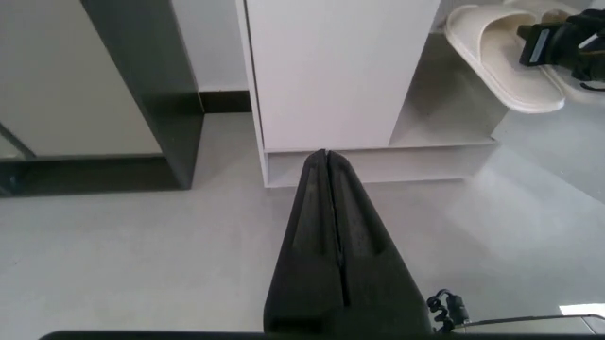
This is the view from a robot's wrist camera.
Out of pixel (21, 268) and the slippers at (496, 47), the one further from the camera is pixel (21, 268).
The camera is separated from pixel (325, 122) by 52.9 cm.
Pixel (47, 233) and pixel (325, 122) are 60.8 cm apart.
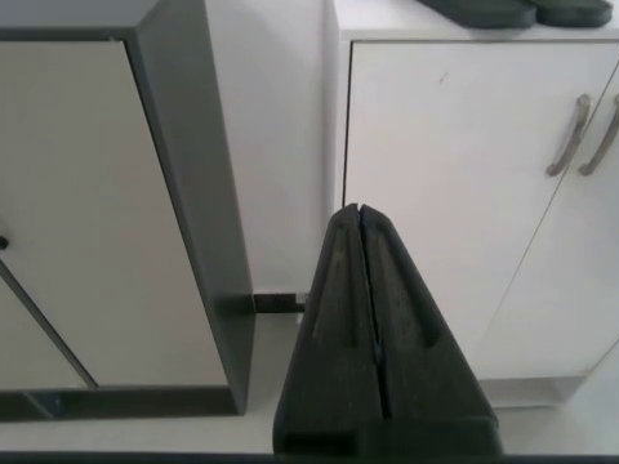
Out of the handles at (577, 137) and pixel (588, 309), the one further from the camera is pixel (588, 309).
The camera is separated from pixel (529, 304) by 59.4 cm.
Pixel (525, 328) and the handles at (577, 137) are 35.8 cm apart.
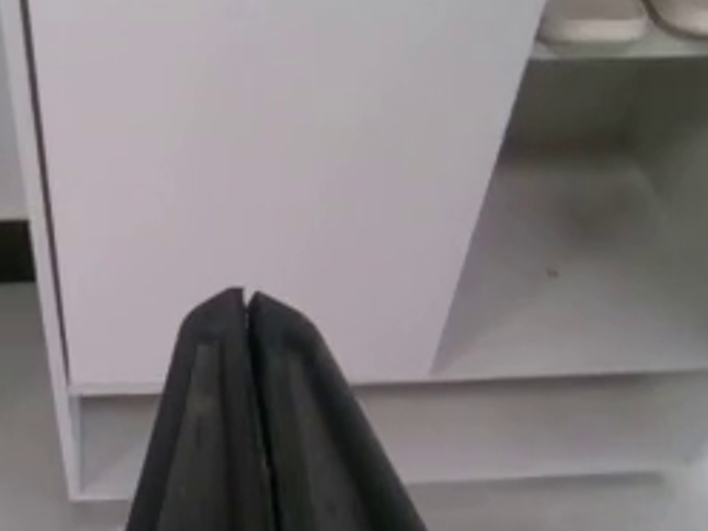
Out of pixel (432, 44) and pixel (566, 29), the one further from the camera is pixel (566, 29).
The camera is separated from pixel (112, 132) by 45.7 cm.
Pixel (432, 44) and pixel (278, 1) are 7.7 cm apart.
